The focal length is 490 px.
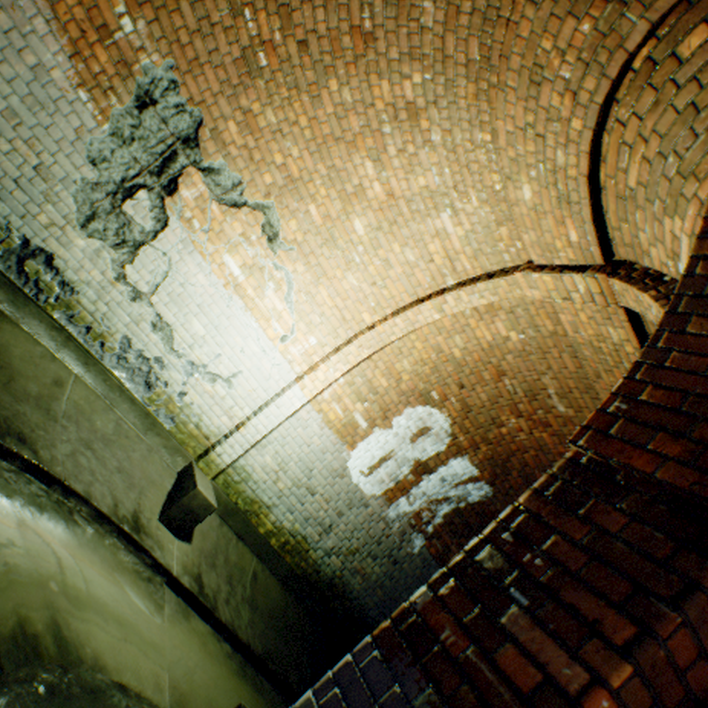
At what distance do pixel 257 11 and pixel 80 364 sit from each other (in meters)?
3.71

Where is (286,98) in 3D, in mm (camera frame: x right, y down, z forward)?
(-655, -2420, 4585)

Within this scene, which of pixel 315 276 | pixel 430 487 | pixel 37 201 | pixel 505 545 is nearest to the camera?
pixel 505 545

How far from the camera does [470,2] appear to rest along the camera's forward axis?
3.63 m

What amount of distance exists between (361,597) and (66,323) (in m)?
5.56

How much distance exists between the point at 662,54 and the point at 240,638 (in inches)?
232

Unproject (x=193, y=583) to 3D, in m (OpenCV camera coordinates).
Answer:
(-1.65, 2.33, 4.83)

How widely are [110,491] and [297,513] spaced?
9.06 feet

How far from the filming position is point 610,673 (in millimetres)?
1374

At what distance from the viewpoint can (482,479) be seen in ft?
24.3

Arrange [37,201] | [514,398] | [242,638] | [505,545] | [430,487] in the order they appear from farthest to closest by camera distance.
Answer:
[430,487] > [514,398] > [242,638] > [37,201] > [505,545]

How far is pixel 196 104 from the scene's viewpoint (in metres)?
4.32

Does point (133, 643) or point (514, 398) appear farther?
point (514, 398)

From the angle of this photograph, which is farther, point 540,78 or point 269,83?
point 269,83

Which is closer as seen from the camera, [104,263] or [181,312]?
[104,263]

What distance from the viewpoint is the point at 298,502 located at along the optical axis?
6616mm

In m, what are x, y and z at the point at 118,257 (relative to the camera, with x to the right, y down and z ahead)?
(-2.39, -0.98, 4.74)

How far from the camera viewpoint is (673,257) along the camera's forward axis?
11.8 ft

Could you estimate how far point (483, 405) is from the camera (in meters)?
6.80

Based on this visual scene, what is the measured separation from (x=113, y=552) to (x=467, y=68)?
5.04 m

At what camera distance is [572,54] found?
329 centimetres

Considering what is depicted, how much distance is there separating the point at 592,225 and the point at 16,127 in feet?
15.0

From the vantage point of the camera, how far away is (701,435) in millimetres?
1755
